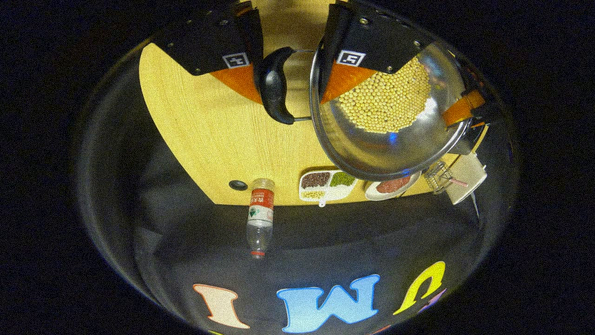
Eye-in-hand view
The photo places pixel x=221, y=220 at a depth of 45 centimetres.
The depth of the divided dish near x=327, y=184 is 40 centimetres.
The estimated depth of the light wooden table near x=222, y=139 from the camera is 27 centimetres.
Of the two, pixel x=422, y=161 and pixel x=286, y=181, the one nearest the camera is pixel x=422, y=161.
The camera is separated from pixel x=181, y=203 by 45 centimetres.
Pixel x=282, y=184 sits 41 centimetres from the camera.
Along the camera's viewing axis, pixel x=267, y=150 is 30 centimetres out.
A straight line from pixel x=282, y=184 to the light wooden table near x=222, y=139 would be 21 centimetres long.
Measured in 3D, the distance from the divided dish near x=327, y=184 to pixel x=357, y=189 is 13 centimetres.
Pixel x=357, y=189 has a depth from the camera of 45 centimetres.
